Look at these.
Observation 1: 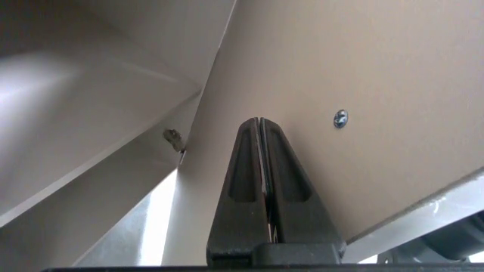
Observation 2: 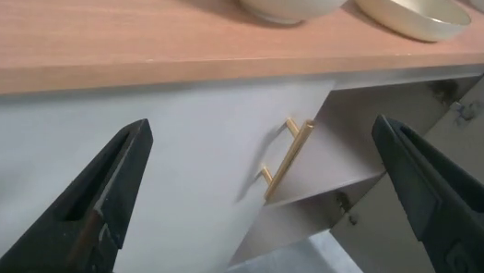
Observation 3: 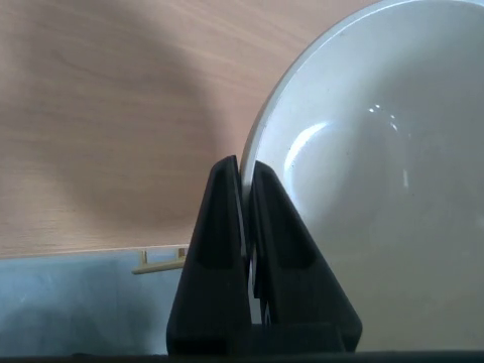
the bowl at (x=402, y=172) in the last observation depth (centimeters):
17.1
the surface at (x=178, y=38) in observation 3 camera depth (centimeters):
24.0
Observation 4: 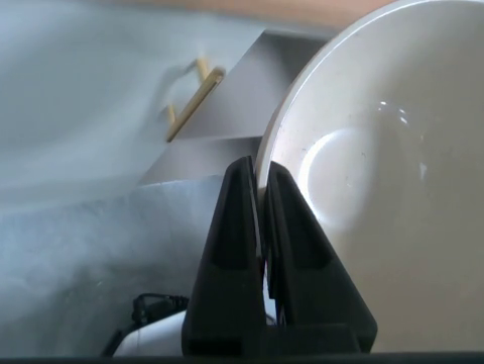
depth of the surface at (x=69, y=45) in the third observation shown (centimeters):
17.9
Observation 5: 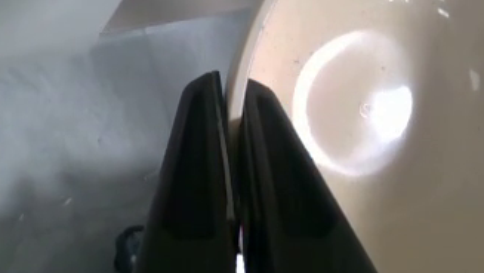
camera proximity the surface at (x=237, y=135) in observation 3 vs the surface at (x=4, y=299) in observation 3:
surface at (x=237, y=135) in observation 3
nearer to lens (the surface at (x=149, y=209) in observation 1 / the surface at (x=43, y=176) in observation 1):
surface at (x=43, y=176) in observation 1
